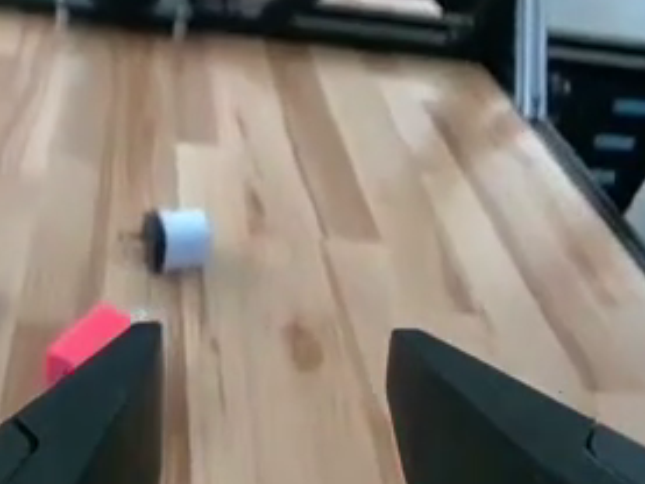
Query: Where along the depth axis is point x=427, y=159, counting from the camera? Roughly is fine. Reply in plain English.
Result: Roughly 629 mm from the viewpoint.
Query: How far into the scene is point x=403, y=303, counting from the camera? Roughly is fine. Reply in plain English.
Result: It's 475 mm away.
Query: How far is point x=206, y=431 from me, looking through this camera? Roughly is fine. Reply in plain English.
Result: Estimated at 362 mm.
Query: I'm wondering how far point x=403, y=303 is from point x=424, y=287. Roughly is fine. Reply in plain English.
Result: That's roughly 25 mm.
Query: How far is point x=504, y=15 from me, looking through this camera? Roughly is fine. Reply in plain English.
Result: Depth: 778 mm.
